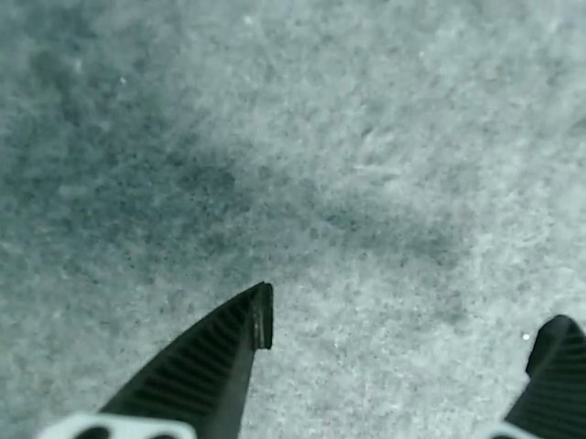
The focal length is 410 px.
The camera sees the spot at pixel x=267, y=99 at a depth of 12.4 centimeters.
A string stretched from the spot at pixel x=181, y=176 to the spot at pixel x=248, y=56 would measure 4.2 centimeters.
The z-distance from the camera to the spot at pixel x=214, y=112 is 12.5 centimeters.
